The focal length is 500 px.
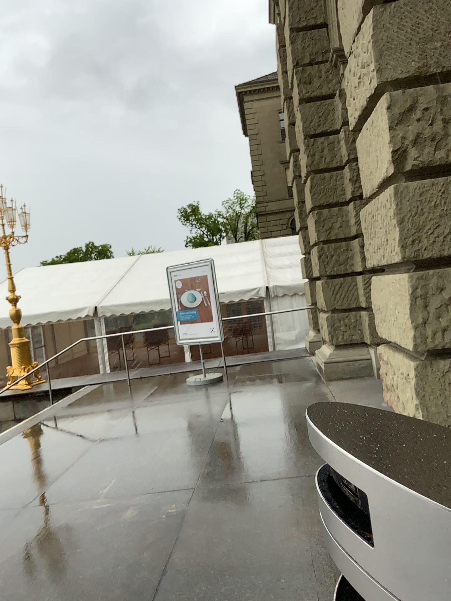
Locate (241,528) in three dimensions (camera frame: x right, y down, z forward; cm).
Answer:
(10, 141, 309)

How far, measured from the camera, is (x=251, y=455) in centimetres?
435

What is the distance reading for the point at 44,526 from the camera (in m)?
3.55

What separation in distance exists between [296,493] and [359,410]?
2.89 m

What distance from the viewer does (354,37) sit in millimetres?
3283

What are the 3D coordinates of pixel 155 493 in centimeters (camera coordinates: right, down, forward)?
(-55, 149, 385)

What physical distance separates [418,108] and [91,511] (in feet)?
11.2

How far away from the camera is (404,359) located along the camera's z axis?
9.46 feet

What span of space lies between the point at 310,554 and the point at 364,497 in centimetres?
226

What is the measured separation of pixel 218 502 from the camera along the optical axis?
3.52 m

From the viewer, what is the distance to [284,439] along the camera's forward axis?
4648 mm

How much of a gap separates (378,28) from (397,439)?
9.19ft

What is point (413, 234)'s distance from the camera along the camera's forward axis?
2828mm

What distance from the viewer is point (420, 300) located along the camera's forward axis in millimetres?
2742

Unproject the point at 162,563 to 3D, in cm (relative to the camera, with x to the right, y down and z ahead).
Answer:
(-36, 149, 283)

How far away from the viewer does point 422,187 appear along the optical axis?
9.08ft

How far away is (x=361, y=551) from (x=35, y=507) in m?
4.00
